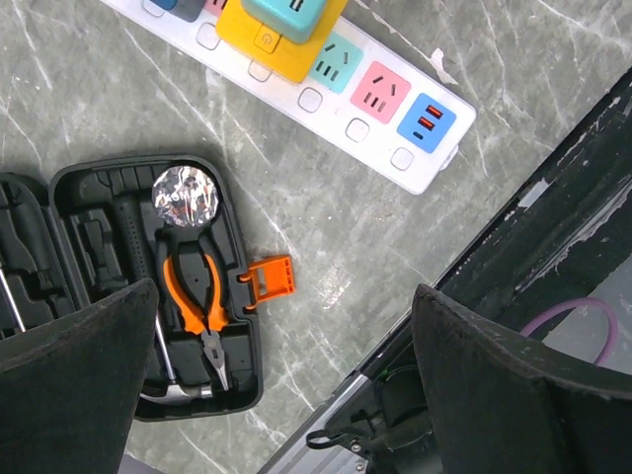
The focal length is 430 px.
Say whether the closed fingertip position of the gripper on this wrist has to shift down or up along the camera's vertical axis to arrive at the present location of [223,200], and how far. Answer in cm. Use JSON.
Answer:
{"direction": "up", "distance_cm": 4.7}

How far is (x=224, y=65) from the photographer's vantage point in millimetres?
305

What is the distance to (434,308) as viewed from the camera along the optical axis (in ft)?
0.408

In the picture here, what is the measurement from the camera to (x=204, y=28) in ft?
0.971

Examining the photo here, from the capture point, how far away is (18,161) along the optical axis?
352mm

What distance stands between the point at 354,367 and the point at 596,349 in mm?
244

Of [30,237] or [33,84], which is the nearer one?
[33,84]

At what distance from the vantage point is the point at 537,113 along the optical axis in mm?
355

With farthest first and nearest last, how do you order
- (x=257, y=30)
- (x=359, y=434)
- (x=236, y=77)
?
(x=359, y=434) → (x=236, y=77) → (x=257, y=30)

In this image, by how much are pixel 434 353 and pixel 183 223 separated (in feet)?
0.886

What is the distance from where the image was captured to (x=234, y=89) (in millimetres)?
340

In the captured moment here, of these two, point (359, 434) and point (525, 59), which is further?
point (359, 434)

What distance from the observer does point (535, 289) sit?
1.327 ft

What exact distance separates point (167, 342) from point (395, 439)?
0.217 metres

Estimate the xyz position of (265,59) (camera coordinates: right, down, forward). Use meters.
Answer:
(-0.030, -0.104, 0.249)

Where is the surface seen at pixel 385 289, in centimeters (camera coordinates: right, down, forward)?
(6.6, 5.0, 40.6)

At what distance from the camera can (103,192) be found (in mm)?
354

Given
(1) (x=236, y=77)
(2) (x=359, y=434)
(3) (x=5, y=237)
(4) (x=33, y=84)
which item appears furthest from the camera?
(2) (x=359, y=434)

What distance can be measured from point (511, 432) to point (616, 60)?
0.376 m

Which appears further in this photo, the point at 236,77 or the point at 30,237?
the point at 30,237

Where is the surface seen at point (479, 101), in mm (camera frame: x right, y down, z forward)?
(133, -110, 350)

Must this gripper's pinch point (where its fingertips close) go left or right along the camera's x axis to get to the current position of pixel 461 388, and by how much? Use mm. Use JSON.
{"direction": "right", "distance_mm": 46}

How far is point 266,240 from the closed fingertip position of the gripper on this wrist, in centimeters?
23.9

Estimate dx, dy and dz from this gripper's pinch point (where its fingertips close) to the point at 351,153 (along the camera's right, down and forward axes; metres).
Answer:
(0.038, -0.083, 0.182)

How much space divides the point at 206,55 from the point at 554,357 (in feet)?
0.965

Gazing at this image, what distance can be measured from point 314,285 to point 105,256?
18.6 cm

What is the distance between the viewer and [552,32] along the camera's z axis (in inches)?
13.16
